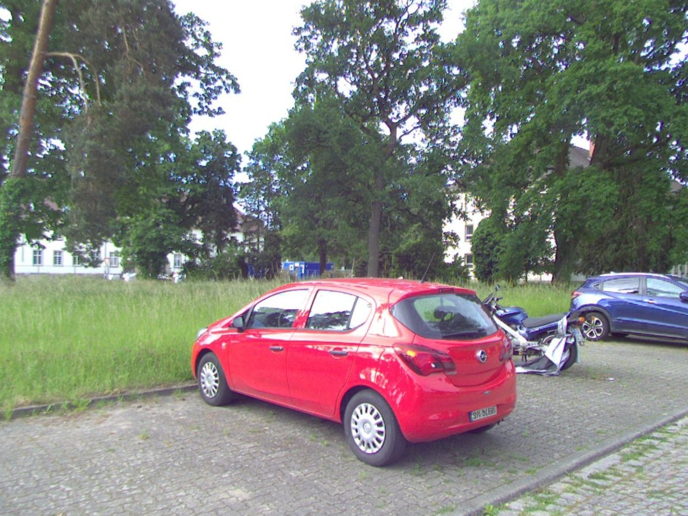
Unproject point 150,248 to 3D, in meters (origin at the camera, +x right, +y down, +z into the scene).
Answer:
(-16.56, -0.79, 48.56)

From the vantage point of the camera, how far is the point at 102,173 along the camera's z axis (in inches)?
817

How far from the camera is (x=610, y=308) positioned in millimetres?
13350

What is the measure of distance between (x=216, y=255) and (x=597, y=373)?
4554 centimetres

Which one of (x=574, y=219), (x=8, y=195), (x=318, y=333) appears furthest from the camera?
(x=574, y=219)

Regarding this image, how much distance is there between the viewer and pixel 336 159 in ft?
88.1

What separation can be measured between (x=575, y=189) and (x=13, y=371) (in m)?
30.6

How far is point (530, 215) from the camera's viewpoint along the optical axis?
34.8 metres

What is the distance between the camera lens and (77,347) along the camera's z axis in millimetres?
7601

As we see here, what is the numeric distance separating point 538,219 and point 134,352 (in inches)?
1124

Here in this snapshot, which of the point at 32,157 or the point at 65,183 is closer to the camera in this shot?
the point at 65,183

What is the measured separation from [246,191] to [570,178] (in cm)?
2747

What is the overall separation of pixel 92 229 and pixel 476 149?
18401mm

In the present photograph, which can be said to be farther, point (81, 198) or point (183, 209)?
point (183, 209)

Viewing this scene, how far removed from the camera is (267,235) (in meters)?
51.6

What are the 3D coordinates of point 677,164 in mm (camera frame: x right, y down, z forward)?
(17022, -4616, 30099)

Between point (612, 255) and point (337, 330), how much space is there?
4954cm

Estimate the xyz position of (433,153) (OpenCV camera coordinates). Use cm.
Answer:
(435, -490, 2836)

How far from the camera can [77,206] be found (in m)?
20.3

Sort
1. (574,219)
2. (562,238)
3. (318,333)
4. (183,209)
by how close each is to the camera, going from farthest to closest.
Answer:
(183,209) > (574,219) > (562,238) > (318,333)

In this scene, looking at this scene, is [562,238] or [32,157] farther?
[562,238]

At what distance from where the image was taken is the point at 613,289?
44.1 feet

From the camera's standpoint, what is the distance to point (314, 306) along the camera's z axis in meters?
5.52
